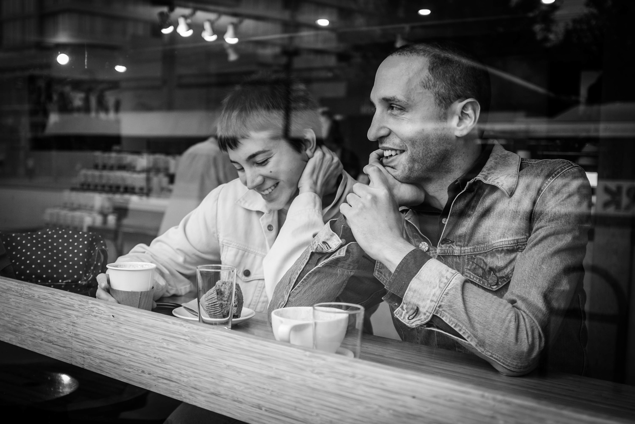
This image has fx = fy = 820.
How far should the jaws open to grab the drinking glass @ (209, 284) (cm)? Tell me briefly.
Best guess: 7 cm.
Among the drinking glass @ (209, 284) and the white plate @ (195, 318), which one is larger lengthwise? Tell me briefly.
The white plate comes out bigger.
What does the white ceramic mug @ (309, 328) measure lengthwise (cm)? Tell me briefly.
About 12 cm.
